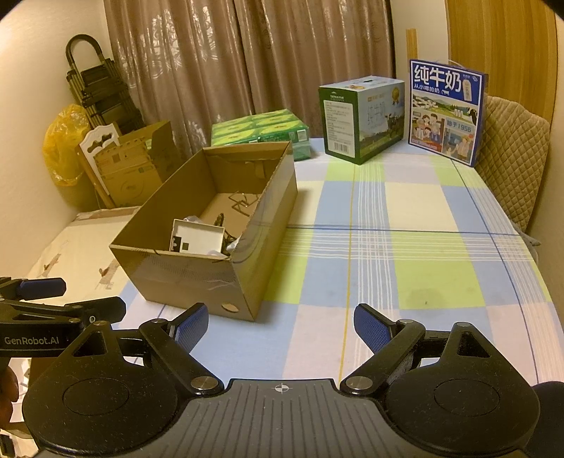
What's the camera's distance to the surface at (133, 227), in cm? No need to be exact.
Roughly 38 centimeters from the viewpoint.
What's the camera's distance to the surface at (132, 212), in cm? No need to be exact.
Roughly 123 centimeters from the viewpoint.
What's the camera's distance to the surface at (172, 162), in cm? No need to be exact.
Roughly 130 centimeters from the viewpoint.
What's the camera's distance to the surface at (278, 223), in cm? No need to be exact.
Roughly 46 centimeters from the viewpoint.
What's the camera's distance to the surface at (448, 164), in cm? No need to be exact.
Roughly 61 centimeters from the viewpoint.
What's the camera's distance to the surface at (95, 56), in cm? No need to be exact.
Roughly 123 centimeters from the viewpoint.
